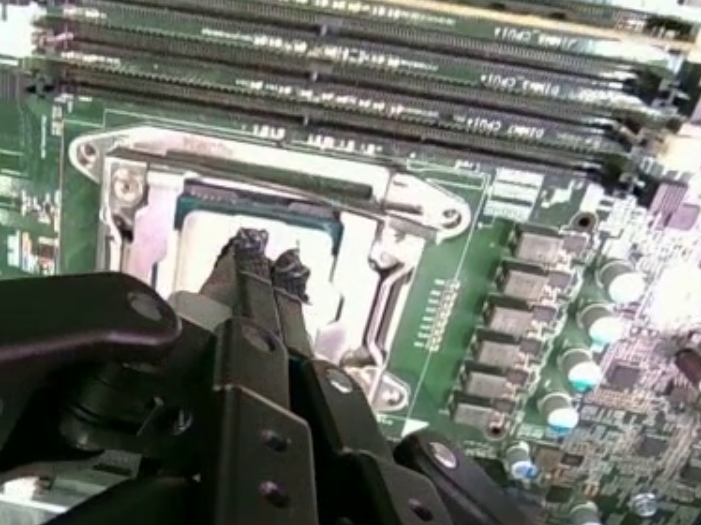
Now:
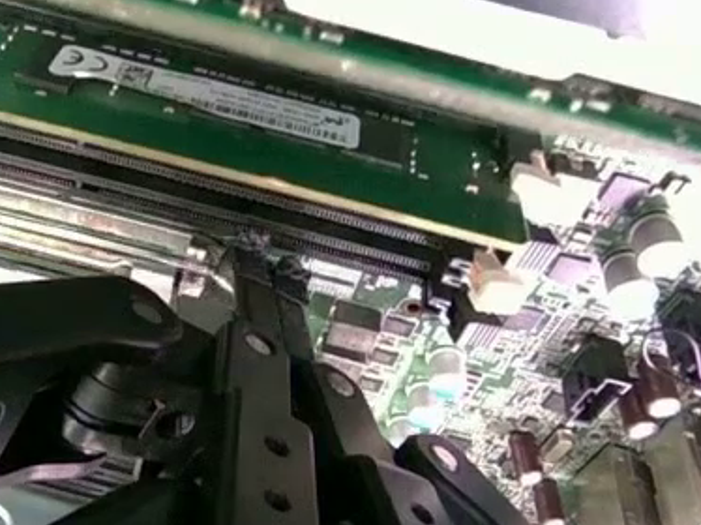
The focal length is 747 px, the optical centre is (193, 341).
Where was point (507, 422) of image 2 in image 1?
[671, 342]
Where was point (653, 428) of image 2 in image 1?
out of view
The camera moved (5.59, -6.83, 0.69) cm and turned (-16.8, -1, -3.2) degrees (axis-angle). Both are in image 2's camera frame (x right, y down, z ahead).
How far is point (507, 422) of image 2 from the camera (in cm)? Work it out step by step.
Match in image 1: (671, 342)
Lens distortion: small
Corrected for the turn = (671, 342) rotated by (16.8, 1, 3.2) degrees = (714, 145)
Disparity in y = 145 - 422 = -277 px
Pixels from centre = 145 - 341 = -196 px
Depth = (focal length * move down - pixels from centre * move ahead) / disparity = (747 * (-6.83) - (-196) * 0.69) / (-277) = (-5102.01 - (-135.24)) / (-277) = -4966.77 / (-277) = 17.9 cm
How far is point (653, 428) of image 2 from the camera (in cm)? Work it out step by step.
Match in image 1: out of view, so can't triangulate
Depth by eye ≈ 15.4 cm
